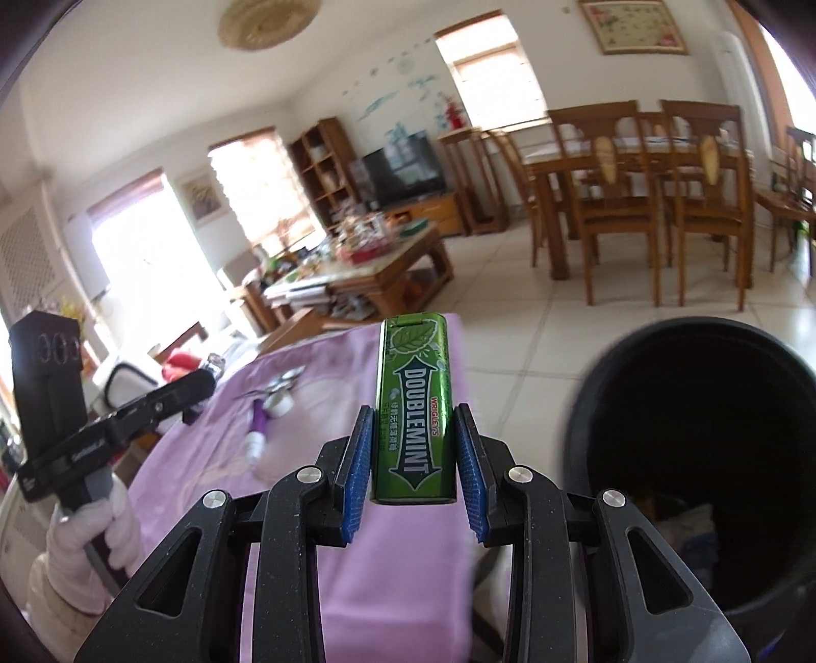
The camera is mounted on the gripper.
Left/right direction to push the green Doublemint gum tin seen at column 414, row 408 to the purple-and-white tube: left.
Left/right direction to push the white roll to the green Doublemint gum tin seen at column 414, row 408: right.
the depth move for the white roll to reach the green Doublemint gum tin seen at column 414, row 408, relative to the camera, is closer
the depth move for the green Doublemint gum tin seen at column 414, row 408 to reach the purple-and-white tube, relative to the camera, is farther
